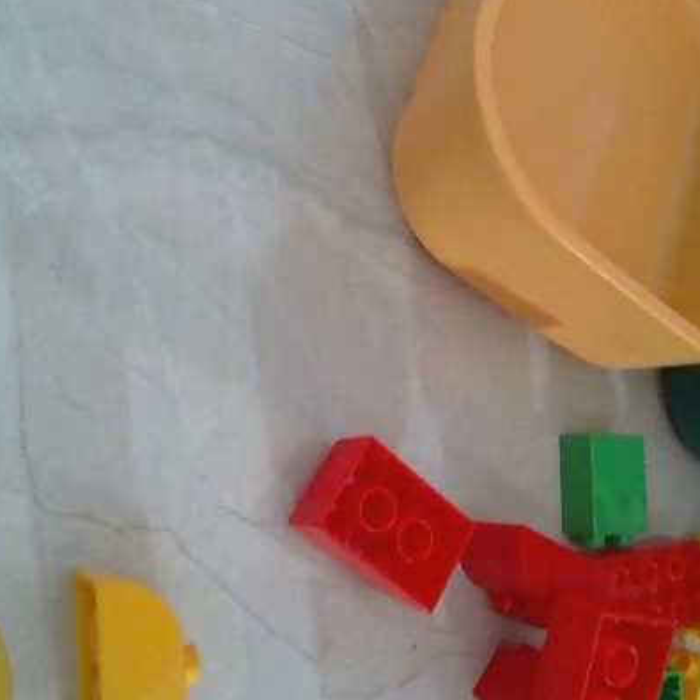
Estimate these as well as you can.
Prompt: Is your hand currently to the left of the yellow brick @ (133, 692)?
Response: no

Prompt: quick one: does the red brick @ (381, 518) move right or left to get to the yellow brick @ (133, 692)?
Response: left

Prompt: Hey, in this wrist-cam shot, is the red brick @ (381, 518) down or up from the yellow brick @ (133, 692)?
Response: up

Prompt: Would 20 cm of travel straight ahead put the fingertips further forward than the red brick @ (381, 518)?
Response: yes

